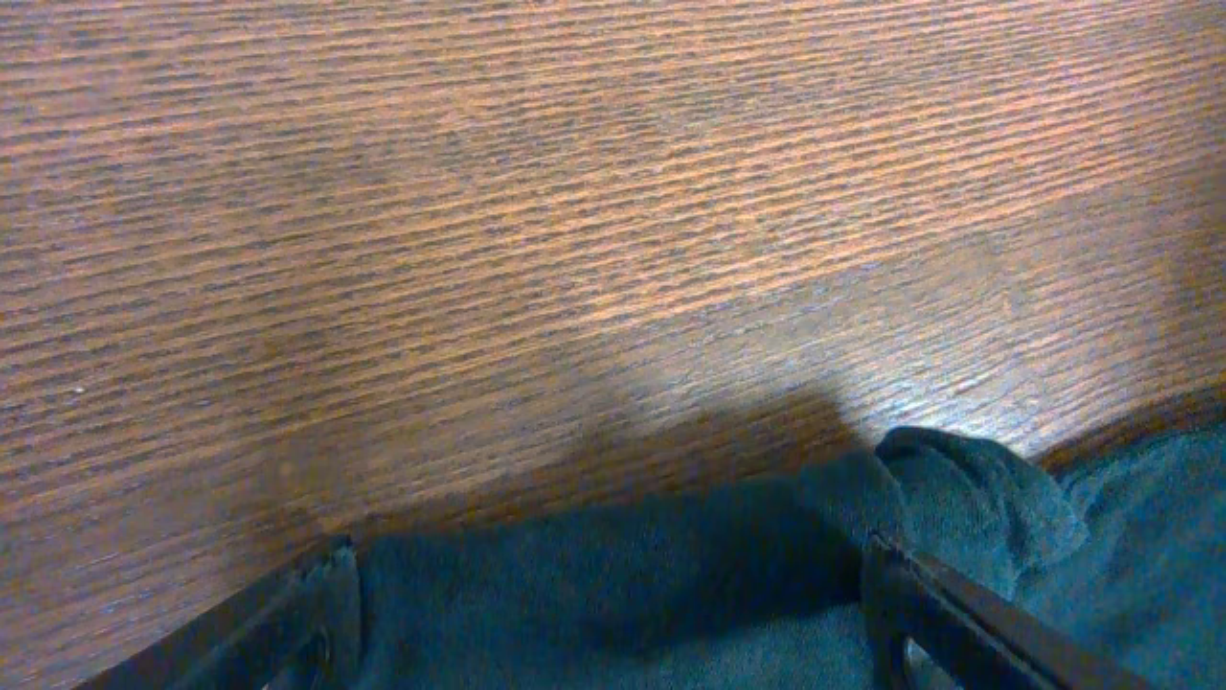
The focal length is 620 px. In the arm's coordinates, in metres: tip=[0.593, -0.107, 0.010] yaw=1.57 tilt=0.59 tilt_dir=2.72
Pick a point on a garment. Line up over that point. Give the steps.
Garment: pixel (682, 591)
Spot straight below the gripper: (599, 557)
Error right in the image ≈ 0.013 m
Error up in the image ≈ -0.005 m
Image right, in the arm's axes = (cos(yaw), sin(yaw)) = (cos(1.57), sin(1.57)) = (0.001, 1.000)
Image up, in the arm's axes = (-sin(yaw), cos(yaw)) = (-1.000, 0.001)
Move = error right × image right + error up × image up = 0.013 × (0.001, 1.000) + (-0.005) × (-1.000, 0.001) = (0.005, 0.013) m
Goal = tip + move = (0.593, -0.107) + (0.005, 0.013) = (0.598, -0.094) m
Length of the move = √(0.005² + 0.013²) = 0.014 m
Lined up before moving (within 0.02 m)? 0.014 < 0.02, so yes
